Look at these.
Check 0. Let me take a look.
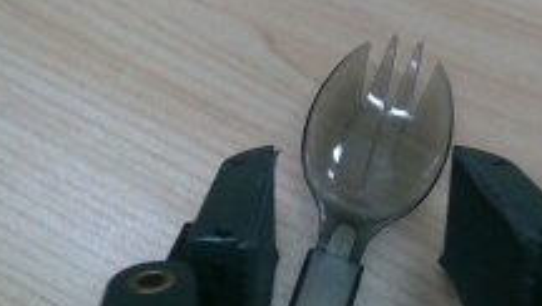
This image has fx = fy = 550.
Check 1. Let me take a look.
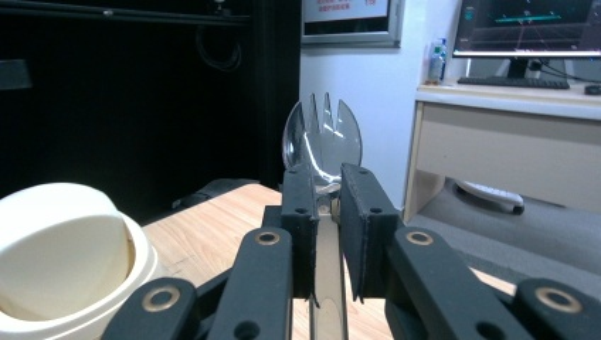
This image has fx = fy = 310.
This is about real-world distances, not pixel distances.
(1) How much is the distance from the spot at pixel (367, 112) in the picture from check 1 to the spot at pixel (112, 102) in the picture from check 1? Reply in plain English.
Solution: It comes to 47.5 inches.
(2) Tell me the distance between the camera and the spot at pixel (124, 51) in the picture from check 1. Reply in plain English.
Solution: The spot at pixel (124, 51) in the picture from check 1 sits about 51.4 inches away.
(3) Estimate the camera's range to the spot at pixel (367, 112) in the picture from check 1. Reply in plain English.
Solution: Depth: 64.0 inches.
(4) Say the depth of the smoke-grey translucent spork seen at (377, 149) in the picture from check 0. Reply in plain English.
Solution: Roughly 4.3 inches from the viewpoint.
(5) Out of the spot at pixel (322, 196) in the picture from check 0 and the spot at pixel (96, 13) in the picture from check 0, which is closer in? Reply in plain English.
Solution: The spot at pixel (322, 196) in the picture from check 0, it seems.
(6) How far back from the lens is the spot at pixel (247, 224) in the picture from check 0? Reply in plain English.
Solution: Looks like 2.9 inches.
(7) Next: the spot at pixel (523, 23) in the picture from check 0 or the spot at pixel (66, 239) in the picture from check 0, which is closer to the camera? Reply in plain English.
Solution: The spot at pixel (66, 239) in the picture from check 0 is nearer the lens.
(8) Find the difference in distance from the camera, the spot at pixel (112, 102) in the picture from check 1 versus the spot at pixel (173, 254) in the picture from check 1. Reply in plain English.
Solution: Depth difference is 32.1 inches.
